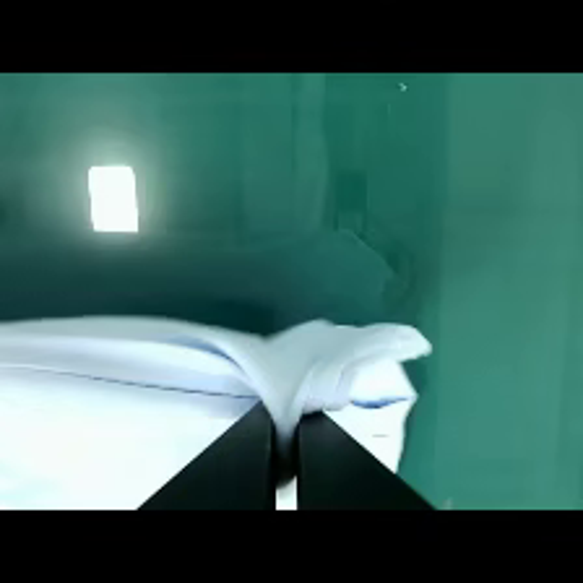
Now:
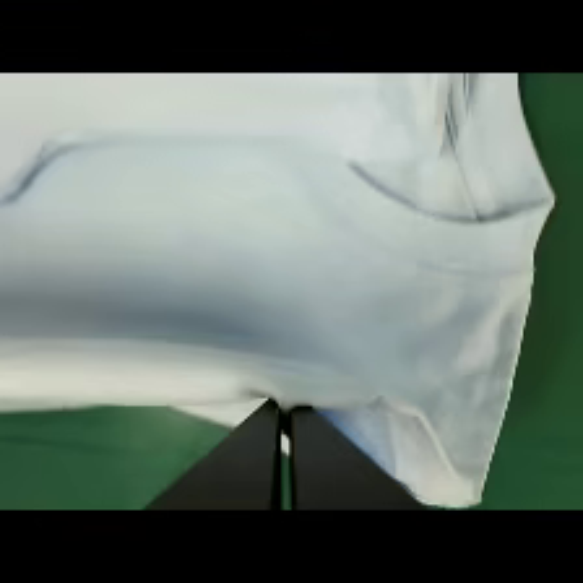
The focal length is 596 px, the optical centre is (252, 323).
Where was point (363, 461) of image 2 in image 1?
on the gripper
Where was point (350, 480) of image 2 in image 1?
on the gripper
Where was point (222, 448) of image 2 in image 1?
on the gripper
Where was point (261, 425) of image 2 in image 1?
on the gripper
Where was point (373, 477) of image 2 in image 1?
on the gripper
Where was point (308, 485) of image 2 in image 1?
on the gripper
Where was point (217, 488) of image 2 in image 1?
on the gripper
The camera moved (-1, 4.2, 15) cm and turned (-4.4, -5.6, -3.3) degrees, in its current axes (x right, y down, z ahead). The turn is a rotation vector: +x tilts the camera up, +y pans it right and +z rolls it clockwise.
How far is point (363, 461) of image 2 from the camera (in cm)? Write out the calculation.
Match in image 1: it moves with the camera, so can't triangulate
Estimated depth ≈ 12.2 cm
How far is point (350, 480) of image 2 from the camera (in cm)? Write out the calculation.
Match in image 1: it moves with the camera, so can't triangulate
Estimated depth ≈ 11.3 cm
